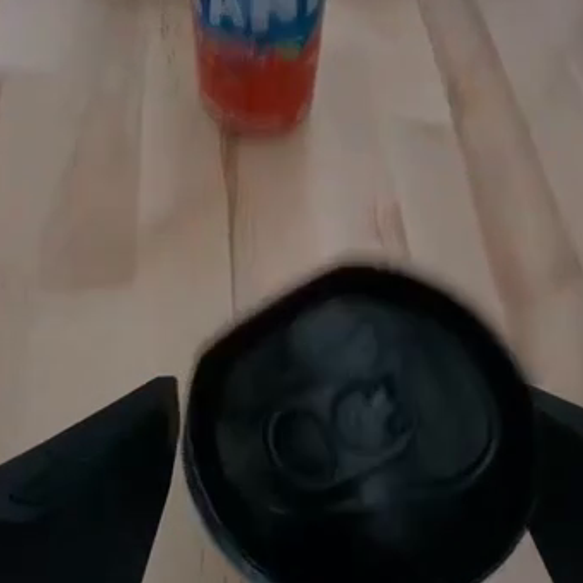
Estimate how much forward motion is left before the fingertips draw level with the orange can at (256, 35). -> Close to 18.6 cm.
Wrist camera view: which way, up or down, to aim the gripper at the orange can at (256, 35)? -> In the picture, up.
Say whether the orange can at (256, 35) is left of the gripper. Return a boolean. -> true
